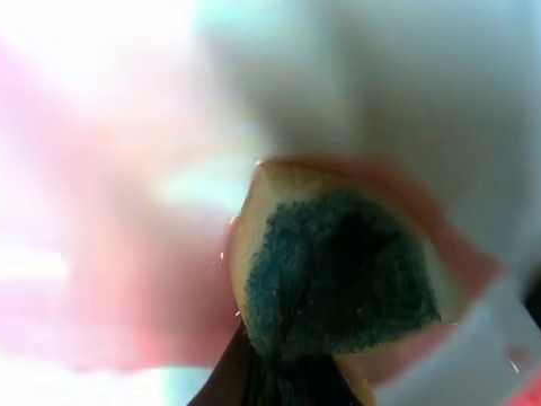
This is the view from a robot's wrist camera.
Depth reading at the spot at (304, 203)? 73 mm
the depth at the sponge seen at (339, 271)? 80 mm
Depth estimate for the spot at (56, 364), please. 89 mm
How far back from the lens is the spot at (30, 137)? 68 mm
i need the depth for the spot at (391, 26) 71 mm
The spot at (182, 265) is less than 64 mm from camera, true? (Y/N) N
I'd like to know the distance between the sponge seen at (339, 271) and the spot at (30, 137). 66 mm
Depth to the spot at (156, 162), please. 73 mm
